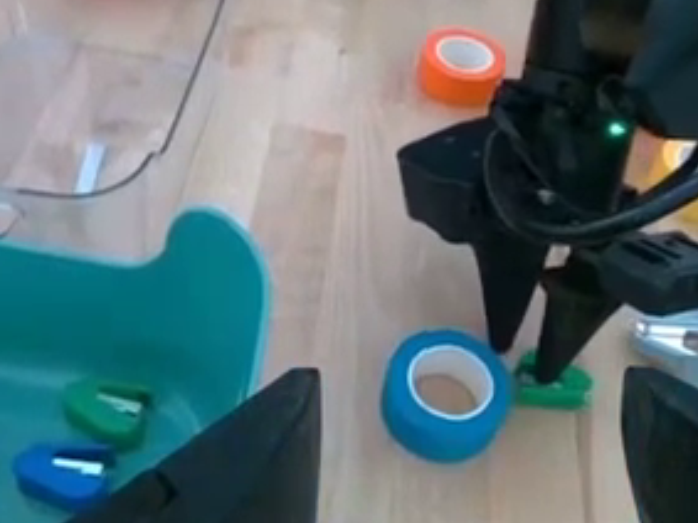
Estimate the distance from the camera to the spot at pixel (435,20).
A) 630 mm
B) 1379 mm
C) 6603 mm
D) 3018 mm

A) 630 mm

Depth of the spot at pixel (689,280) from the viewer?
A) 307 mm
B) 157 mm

A) 307 mm

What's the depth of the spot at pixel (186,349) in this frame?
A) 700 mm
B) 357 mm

B) 357 mm

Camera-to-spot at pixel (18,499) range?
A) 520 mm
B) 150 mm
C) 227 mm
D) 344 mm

D) 344 mm

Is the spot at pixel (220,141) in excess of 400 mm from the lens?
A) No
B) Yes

B) Yes

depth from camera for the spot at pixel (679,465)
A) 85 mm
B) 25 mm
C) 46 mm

A) 85 mm

